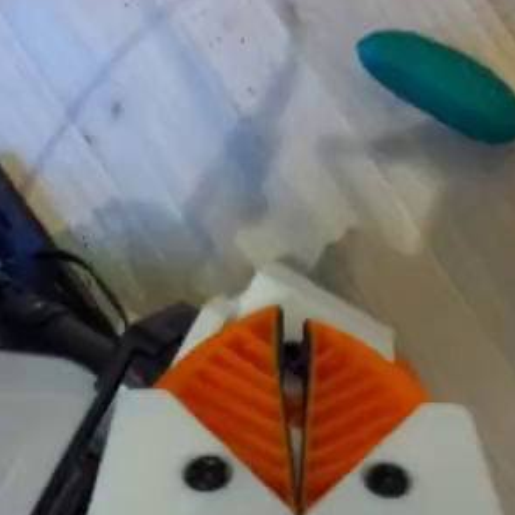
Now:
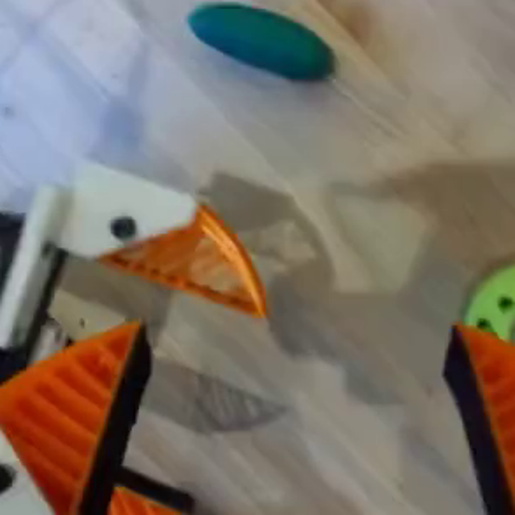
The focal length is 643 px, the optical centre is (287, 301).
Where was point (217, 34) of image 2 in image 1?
[387, 67]
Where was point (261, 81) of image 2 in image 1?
[427, 130]
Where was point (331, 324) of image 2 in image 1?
hidden
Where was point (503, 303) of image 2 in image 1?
out of view
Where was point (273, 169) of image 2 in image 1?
[419, 235]
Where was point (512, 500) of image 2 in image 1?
on the gripper
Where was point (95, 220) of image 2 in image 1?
hidden
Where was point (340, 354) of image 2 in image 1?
hidden
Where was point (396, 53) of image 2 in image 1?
out of view
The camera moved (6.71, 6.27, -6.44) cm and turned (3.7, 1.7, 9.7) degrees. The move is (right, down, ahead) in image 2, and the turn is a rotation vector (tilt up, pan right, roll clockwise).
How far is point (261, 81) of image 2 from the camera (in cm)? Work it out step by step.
In image 1: (427, 130)
Lens distortion: small
Without the rotation = (427, 130) rotated by (-3.7, -1.7, -9.7) degrees = (379, 155)
Shift in x = 379 − 261 = 118 px
Pixels from centre = 379 − 287 = 92 px
Depth = (focal length × move right − pixels from centre × move ahead) / shift = (643 × 6.71 − 92 × (-6.44)) / 118 = (4314.53 − (-592.48)) / 118 = 4907.01 / 118 = 41.6 cm
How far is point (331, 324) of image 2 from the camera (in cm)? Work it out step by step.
In image 1: hidden, so can't triangulate
Depth ≈ 43.8 cm
